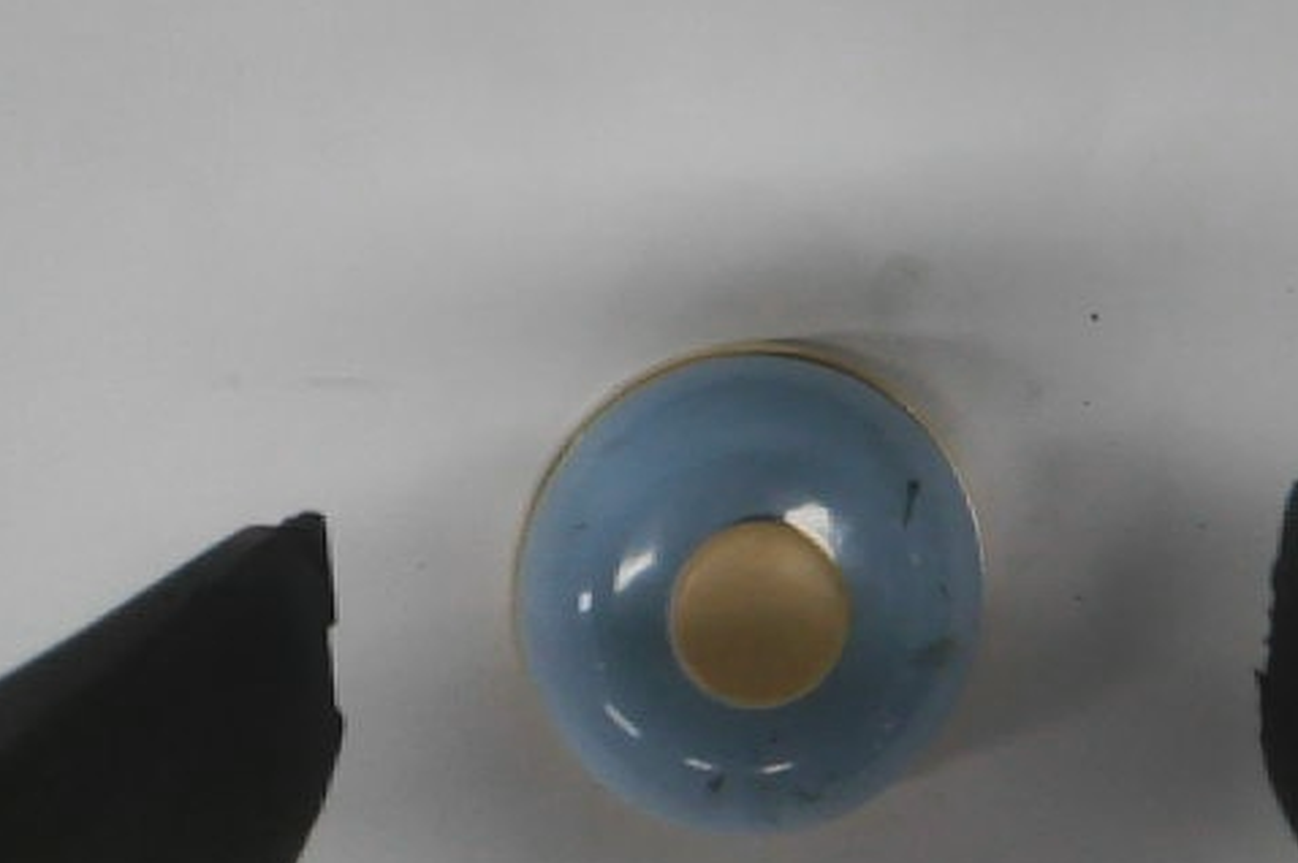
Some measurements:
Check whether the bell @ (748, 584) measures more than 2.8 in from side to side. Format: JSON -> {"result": false}
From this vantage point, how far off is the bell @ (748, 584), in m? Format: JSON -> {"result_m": 0.15}
